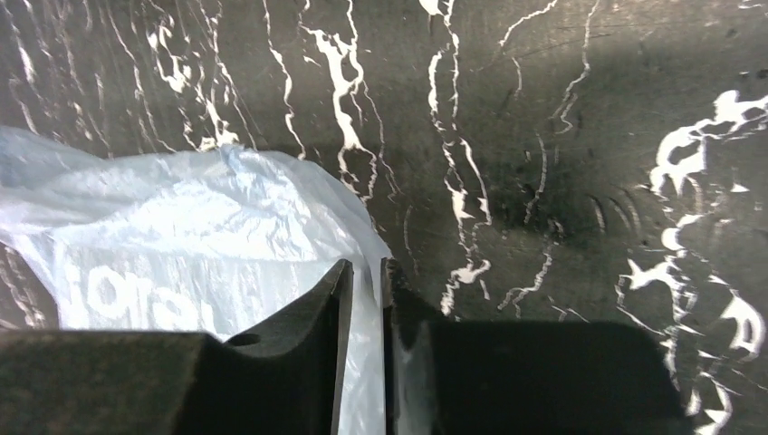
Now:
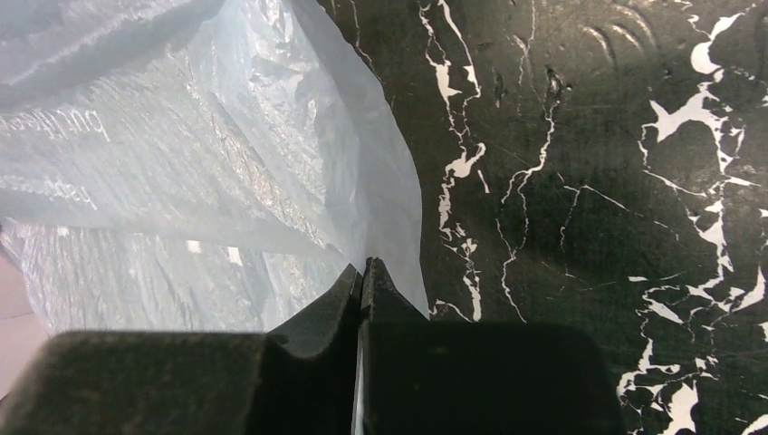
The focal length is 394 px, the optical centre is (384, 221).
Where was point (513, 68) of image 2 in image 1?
[521, 209]
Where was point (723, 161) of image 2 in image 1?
[676, 312]
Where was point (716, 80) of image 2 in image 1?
[679, 256]
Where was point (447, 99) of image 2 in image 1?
[460, 219]
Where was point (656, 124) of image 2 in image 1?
[630, 276]
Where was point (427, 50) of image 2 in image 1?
[446, 177]
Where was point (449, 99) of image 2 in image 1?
[462, 220]
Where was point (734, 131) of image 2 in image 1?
[686, 294]
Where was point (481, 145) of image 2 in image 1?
[486, 261]
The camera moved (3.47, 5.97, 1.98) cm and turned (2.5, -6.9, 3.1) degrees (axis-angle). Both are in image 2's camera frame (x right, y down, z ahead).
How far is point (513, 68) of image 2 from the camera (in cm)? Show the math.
Same point in image 1: (521, 209)
Lens distortion: small
Corrected for the turn = (521, 209) rotated by (-2.5, 6.9, -3.1) degrees = (576, 217)
Parallax in y = 217 - 68 = 149 px
Pixels from centre = 217 - 221 = -4 px
Depth = (focal length · move down - pixels from centre · move ahead) / parallax = (394 · 5.97 - (-4) · 1.98) / 149 = (2352.18 - (-7.92)) / 149 = 2360.1 / 149 = 15.8 cm
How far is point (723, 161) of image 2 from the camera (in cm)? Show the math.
Same point in image 1: (676, 312)
Lens distortion: small
Corrected for the turn = (676, 312) rotated by (-2.5, 6.9, -3.1) degrees = (767, 322)
Parallax in y = 322 - 161 = 161 px
Pixels from centre = 322 - 221 = 101 px
Depth = (focal length · move down - pixels from centre · move ahead) / parallax = (394 · 5.97 - 101 · 1.98) / 161 = (2352.18 - 199.98) / 161 = 2152.2 / 161 = 13.4 cm
